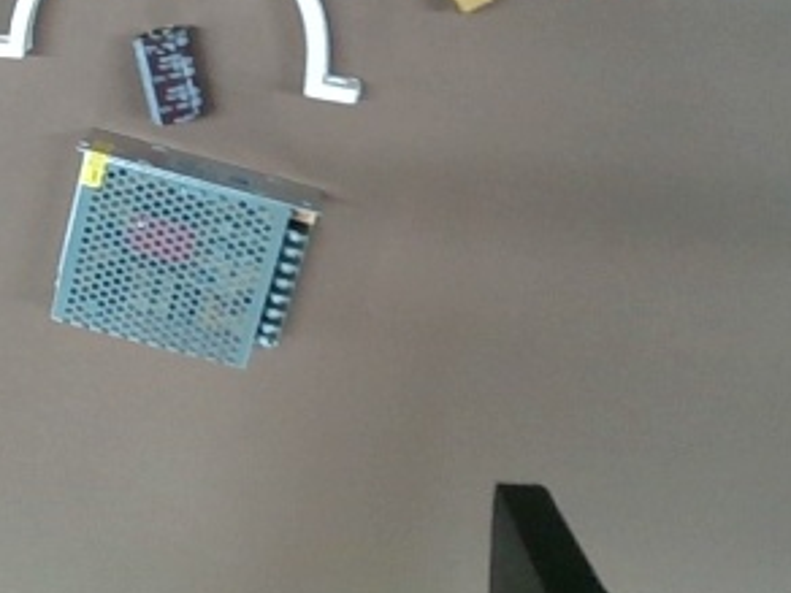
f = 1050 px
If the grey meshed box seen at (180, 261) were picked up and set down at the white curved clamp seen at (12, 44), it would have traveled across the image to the left.
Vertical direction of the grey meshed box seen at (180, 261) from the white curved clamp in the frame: down
